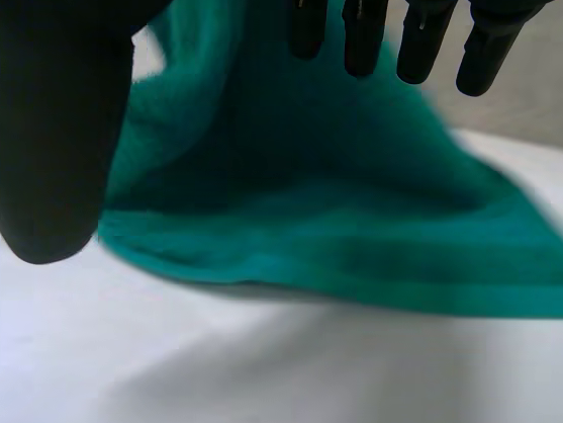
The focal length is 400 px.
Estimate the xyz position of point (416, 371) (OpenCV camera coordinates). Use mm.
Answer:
(62, 73, 179)

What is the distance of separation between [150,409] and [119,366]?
3.2 cm

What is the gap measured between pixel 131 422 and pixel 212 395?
0.035 meters

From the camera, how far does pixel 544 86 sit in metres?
0.516

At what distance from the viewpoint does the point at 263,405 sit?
170mm

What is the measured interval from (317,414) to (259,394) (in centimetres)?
2.7

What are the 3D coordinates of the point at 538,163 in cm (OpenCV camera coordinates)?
(29.7, -5.6, 45.3)

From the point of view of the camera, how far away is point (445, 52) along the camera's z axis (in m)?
0.593

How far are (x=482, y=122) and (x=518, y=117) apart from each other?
0.157 feet

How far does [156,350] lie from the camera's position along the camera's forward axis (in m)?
0.199

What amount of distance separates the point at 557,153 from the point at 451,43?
0.218 meters

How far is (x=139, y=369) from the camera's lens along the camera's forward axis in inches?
7.49

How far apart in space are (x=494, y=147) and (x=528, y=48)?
14.1 cm

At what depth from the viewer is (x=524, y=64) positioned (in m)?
0.526

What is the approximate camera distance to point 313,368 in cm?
18.4

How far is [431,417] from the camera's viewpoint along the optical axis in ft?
0.525

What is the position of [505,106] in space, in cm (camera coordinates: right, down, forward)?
(31.7, -14.8, 55.5)

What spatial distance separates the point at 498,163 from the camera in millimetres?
444
